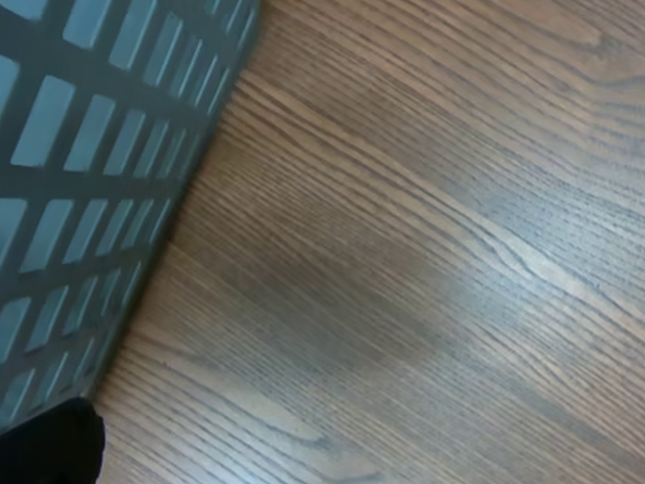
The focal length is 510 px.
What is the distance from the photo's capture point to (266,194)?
12.13 inches

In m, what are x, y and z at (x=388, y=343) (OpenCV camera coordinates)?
(0.039, 0.060, 0.299)

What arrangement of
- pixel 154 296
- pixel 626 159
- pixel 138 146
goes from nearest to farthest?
pixel 138 146
pixel 626 159
pixel 154 296

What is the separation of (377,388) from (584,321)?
0.127 metres

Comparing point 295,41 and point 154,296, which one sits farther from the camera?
point 154,296

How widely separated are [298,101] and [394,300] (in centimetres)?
13.0

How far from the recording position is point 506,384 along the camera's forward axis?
0.945 ft

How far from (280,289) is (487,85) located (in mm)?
169

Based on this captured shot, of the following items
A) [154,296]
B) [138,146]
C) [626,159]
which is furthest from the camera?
[154,296]

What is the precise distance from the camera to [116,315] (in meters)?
0.277

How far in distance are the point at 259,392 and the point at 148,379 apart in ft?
0.232

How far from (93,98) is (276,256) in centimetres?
16.0

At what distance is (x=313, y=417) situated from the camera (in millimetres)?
309

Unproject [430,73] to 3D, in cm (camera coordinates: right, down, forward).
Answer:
(6.2, -9.7, 28.9)

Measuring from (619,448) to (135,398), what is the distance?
0.293 metres

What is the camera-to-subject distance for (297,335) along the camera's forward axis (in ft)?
1.011

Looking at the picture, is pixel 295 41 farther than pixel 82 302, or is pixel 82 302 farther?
pixel 295 41

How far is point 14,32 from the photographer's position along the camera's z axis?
4.82 inches

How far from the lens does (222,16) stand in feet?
0.744

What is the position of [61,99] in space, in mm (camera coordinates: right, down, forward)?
(-72, -40, 149)

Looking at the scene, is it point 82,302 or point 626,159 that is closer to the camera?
point 82,302

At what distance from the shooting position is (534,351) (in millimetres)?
284

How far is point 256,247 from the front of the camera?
0.311 metres
